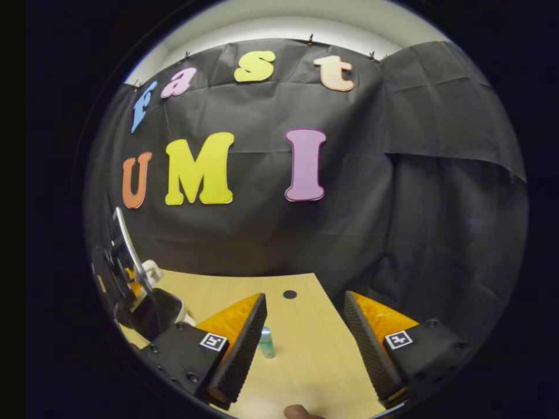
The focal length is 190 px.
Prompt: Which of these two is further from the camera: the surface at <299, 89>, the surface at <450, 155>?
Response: the surface at <299, 89>

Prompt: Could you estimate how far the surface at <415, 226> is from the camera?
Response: 68.4 centimeters

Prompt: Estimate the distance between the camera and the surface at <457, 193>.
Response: 49.2 centimeters

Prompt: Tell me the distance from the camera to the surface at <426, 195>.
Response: 63.5 centimeters

